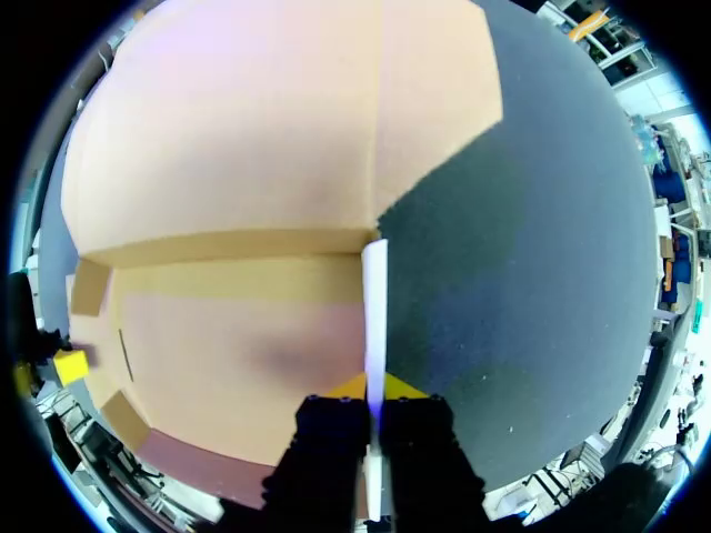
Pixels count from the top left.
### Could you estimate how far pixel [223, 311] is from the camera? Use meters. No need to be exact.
0.10

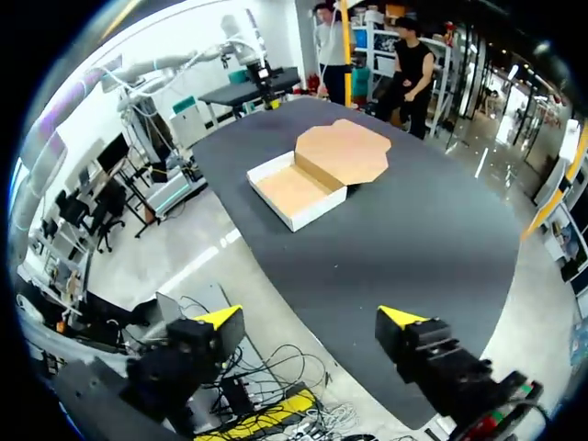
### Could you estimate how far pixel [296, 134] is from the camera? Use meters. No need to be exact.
0.62

